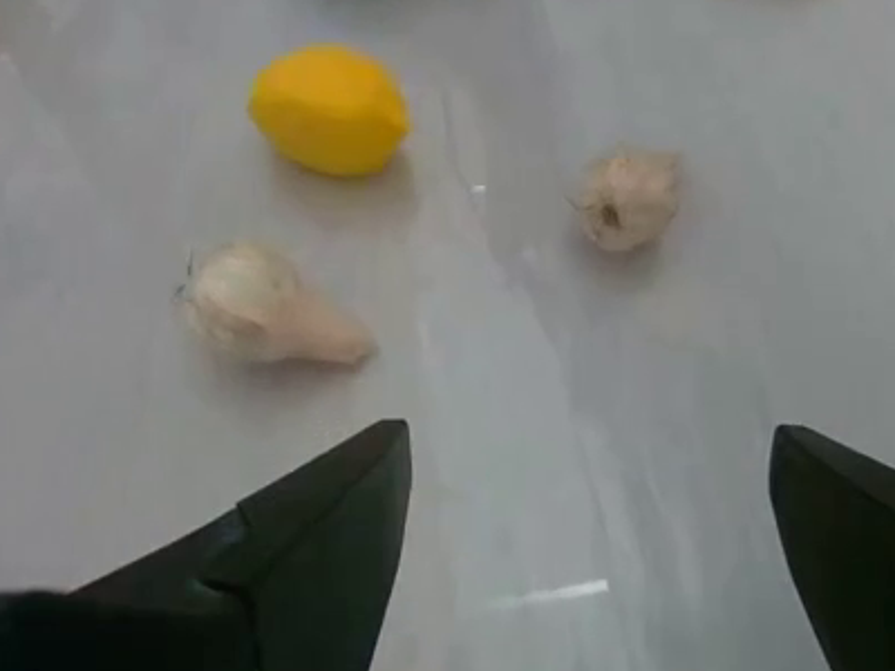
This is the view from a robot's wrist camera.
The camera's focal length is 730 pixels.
Is the lemon at pixel [325, 106] on the gripper's line, within 4.1 cm?
a) No
b) Yes
a

How big is the gap between the gripper tips and the garlic bulb at pixel [265, 320]?
a) 8 cm
b) 4 cm
c) 17 cm
d) 36 cm
c

What's the remaining forward stroke to the lemon at pixel [325, 106]?
a) 20 cm
b) 35 cm
a

